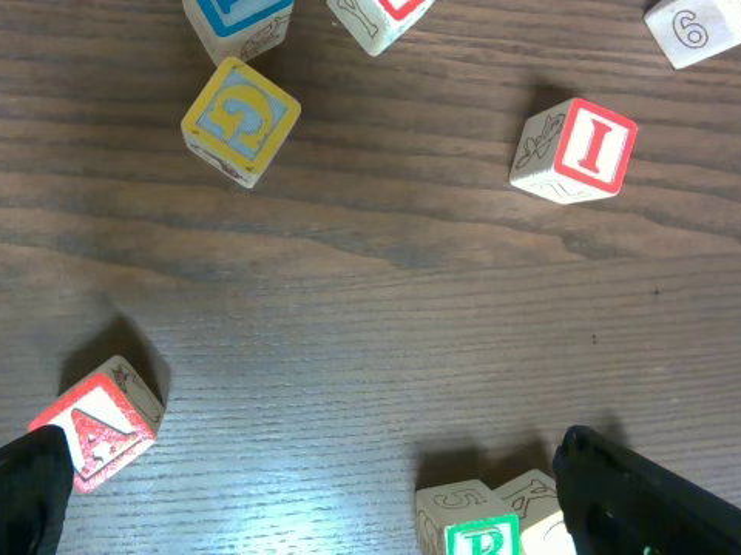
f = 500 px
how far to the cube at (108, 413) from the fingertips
3.6 inches
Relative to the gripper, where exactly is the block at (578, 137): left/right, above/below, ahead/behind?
4.0 inches to the right, 1.5 inches up, 4.8 inches forward
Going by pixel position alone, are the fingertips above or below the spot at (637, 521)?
above
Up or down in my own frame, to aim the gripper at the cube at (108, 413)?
down
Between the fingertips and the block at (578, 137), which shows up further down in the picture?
the fingertips
